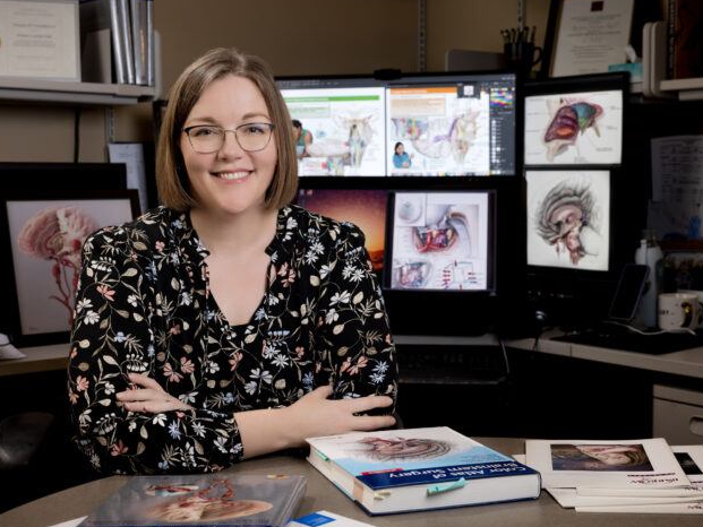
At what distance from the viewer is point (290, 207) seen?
170 centimetres

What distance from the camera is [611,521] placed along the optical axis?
3.46 ft

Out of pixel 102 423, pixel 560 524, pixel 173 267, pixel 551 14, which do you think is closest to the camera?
pixel 560 524

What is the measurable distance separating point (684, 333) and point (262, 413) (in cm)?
135

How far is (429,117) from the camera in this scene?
2483 mm

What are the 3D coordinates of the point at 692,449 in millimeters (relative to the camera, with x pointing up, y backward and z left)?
(-256, -1272, -469)

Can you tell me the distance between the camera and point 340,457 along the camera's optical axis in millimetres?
1177

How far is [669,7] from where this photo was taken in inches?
93.1

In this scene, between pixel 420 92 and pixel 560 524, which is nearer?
pixel 560 524

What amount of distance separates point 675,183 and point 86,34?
1.66 metres

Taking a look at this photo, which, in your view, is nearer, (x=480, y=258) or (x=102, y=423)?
(x=102, y=423)

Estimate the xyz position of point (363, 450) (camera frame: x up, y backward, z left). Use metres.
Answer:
(-0.24, -1.20, -0.02)

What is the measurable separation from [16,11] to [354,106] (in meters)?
0.90

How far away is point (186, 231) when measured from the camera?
5.21ft

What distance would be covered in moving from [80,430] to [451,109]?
1.47 m

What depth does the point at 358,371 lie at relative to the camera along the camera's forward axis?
153cm

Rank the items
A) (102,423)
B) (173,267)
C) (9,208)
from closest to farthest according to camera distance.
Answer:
1. (102,423)
2. (173,267)
3. (9,208)

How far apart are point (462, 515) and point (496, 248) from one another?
1297 millimetres

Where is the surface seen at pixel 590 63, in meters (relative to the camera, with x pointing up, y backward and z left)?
(0.57, -2.65, -0.68)

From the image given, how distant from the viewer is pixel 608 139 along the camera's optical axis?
2.39 meters

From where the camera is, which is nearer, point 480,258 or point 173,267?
point 173,267

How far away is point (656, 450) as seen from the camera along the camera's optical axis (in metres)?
1.25

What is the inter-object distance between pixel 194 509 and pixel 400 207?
1435mm
